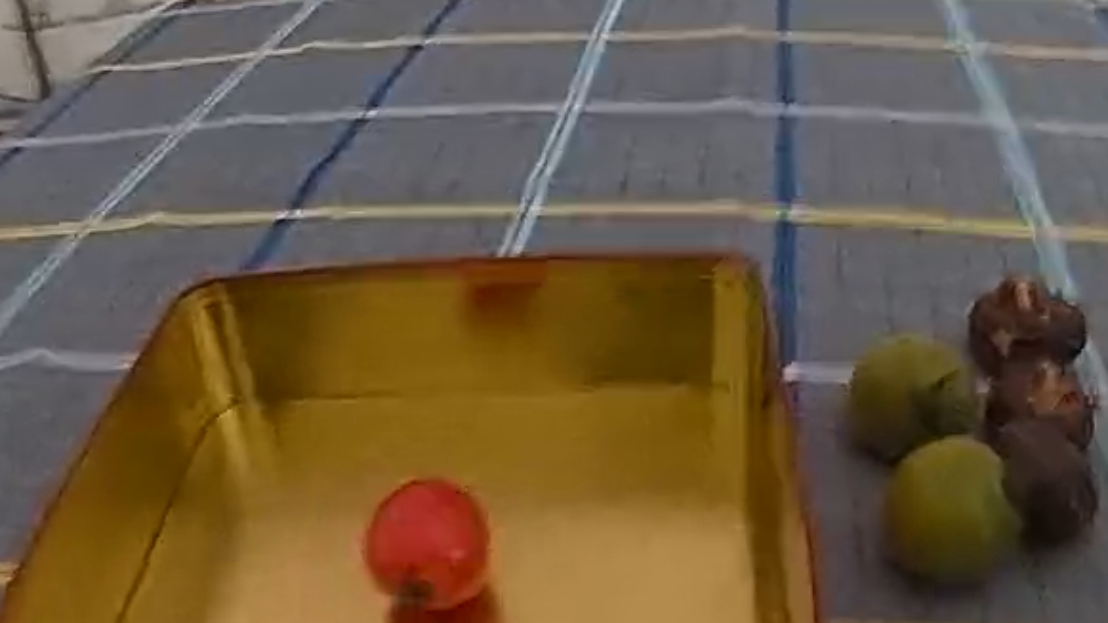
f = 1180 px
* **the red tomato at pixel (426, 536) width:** 3.1 cm
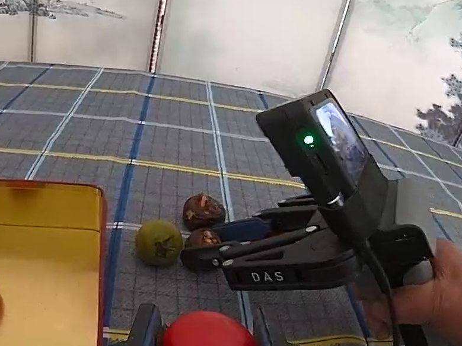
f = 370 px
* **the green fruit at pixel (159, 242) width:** 3.6 cm
